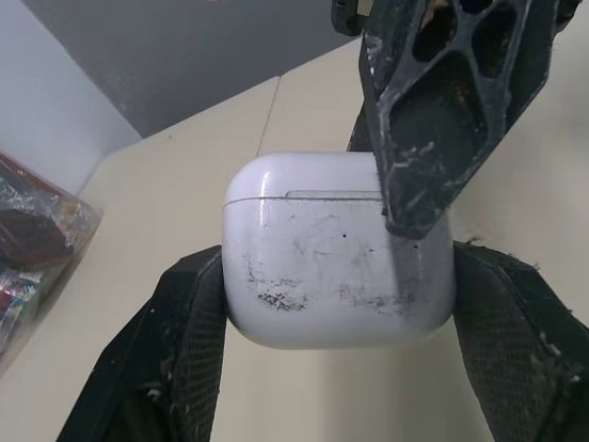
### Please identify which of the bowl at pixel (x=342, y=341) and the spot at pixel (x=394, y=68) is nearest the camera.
I can't find the bowl in this picture.

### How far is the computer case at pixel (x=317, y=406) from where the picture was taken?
I'd need a view that shows the computer case, and this one doesn't.

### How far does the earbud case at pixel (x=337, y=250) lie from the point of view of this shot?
The camera is 3.2 inches from the earbud case at pixel (x=337, y=250).

